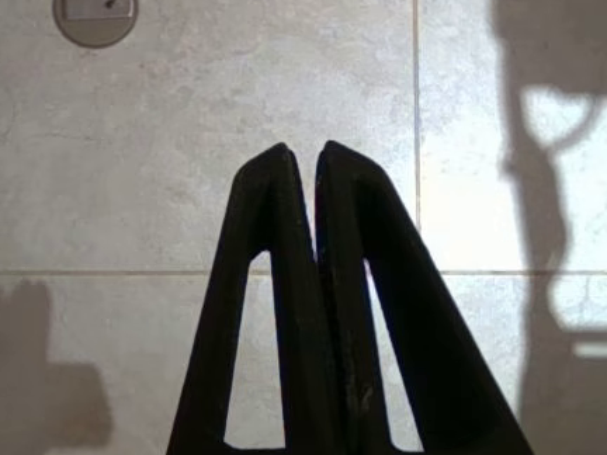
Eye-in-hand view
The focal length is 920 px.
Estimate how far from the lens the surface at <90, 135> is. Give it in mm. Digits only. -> 612
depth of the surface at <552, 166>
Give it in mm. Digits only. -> 643
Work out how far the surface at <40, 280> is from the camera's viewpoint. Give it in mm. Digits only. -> 605
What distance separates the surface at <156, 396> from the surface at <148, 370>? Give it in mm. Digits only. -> 19
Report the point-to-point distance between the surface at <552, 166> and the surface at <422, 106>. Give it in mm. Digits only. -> 99
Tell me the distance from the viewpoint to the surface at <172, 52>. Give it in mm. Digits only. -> 621
